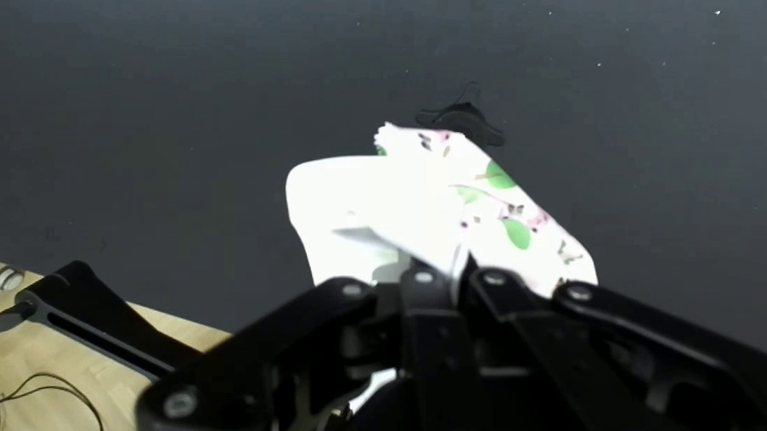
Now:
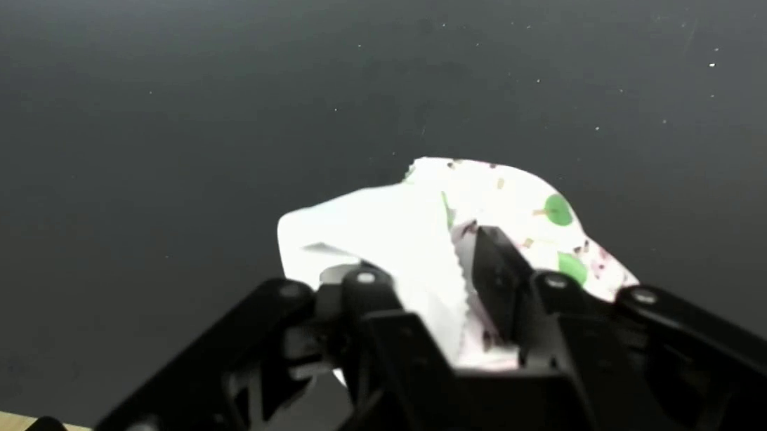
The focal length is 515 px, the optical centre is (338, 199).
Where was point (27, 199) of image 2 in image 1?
[71, 83]
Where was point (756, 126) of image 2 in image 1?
[750, 79]
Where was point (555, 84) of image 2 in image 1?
[565, 19]
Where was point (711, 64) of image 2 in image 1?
[717, 14]
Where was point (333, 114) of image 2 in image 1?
[355, 29]
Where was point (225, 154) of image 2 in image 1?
[253, 58]
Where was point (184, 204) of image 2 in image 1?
[211, 102]
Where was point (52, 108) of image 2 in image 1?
out of view
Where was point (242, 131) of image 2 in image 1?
[270, 38]
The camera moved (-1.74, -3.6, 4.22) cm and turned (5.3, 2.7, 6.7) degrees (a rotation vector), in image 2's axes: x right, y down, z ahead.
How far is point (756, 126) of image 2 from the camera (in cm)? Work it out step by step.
Same point in image 1: (750, 79)
Lens distortion: small
Corrected for the turn = (750, 79) rotated by (-5.3, -2.7, -6.7) degrees = (691, 88)
Shift in x = 691 − 756 = -65 px
Pixels from centre = 691 − 338 = 353 px
Depth = (focal length × move right − pixels from centre × move ahead) ÷ shift = (515 × (-1.74) − 353 × 4.22) ÷ (-65) = (-896.1 − 1489.66) ÷ (-65) = -2385.76 ÷ (-65) = 36.7 cm
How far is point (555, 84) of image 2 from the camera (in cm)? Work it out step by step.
Same point in image 1: (565, 19)
Lens distortion: small
Corrected for the turn = (565, 19) rotated by (-5.3, -2.7, -6.7) degrees = (512, 51)
Shift in x = 512 − 555 = -43 px
Pixels from centre = 512 − 338 = 174 px
Depth = (focal length × move right − pixels from centre × move ahead) ÷ shift = (515 × (-1.74) − 174 × 4.22) ÷ (-43) = (-896.1 − 734.28) ÷ (-43) = -1630.38 ÷ (-43) = 37.9 cm
